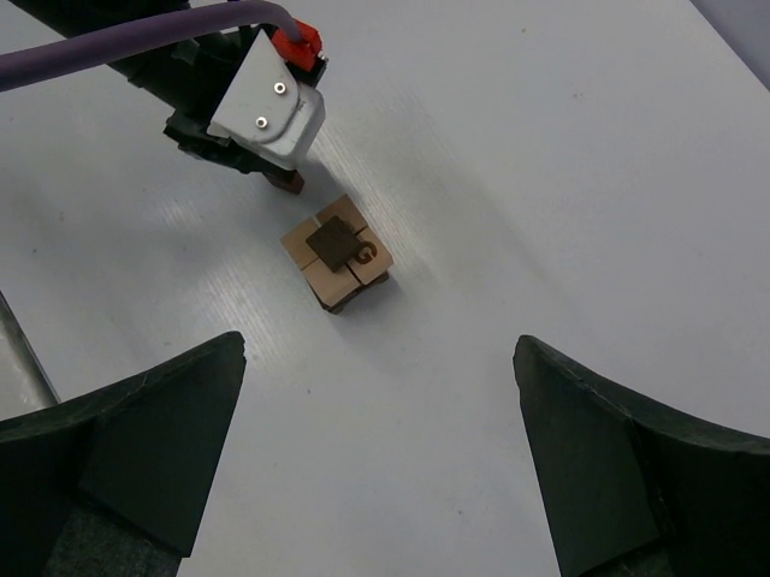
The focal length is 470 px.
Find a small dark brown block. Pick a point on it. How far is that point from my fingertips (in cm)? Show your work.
Where the fingertips would meet: at (377, 345), depth ≈ 14.9 cm
Small dark brown block: at (335, 243), depth ≈ 34.0 cm
Forward = object depth − fingertip depth = 34.0 − 14.9 = 19.1 cm
Right of the fingertips ≈ -3.7 cm
Down from the fingertips ≈ -4.9 cm
Distance = √(forward² + right² + down²) = √(19.1² + (-3.7)² + (-4.9)²) = 20.1 cm
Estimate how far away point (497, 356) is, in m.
0.411
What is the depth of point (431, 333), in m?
0.416
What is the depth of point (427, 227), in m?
0.429
